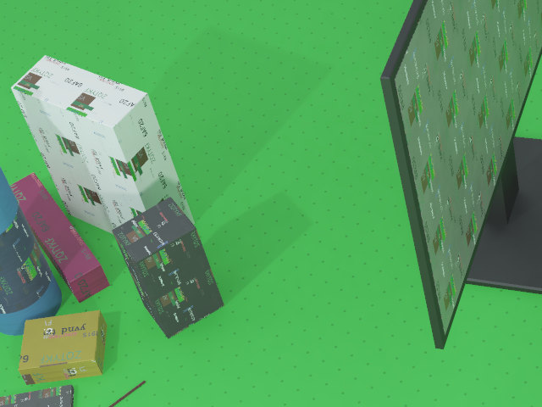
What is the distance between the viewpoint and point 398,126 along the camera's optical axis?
114.7 cm

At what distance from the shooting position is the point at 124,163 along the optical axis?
1.57m

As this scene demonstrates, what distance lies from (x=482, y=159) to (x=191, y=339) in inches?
15.41

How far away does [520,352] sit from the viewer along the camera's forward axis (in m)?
1.48

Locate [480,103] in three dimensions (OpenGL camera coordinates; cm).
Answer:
(20.0, 9.6, -137.4)

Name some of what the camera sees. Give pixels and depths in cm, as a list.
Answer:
- box (97, 143): 157.1 cm

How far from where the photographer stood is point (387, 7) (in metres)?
1.90

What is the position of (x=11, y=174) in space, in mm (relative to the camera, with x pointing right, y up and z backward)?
(-330, 37, -1828)

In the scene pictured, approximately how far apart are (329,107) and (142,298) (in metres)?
0.36

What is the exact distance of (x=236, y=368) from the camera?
60.65 inches

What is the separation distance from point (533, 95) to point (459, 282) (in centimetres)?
42.8

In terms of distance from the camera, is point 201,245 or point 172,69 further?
point 172,69

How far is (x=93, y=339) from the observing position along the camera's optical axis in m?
1.57

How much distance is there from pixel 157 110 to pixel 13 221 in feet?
1.20

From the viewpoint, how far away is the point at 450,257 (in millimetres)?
1339

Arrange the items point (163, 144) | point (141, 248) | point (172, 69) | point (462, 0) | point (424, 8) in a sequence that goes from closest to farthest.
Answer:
point (424, 8)
point (462, 0)
point (141, 248)
point (163, 144)
point (172, 69)

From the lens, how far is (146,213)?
5.051 feet

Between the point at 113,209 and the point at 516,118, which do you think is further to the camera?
the point at 113,209
